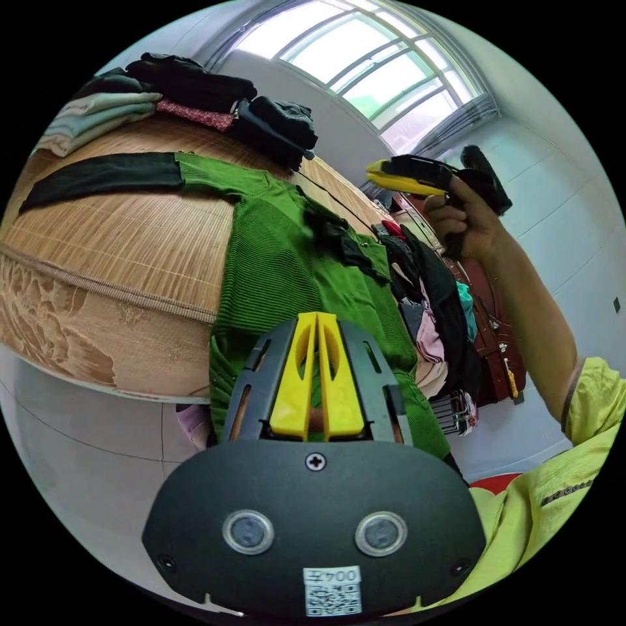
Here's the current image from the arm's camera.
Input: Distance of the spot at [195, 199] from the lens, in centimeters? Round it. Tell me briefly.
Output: The spot at [195, 199] lies at roughly 23 cm from the camera.
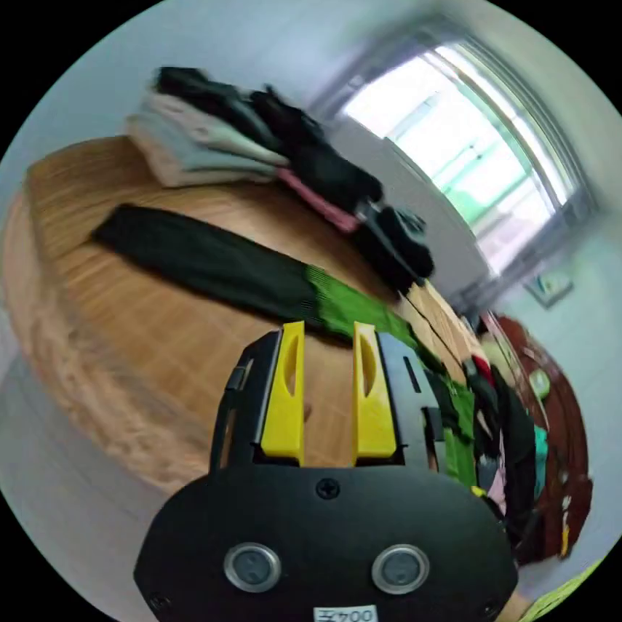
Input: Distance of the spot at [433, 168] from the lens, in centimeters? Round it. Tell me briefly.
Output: The spot at [433, 168] lies at roughly 182 cm from the camera.
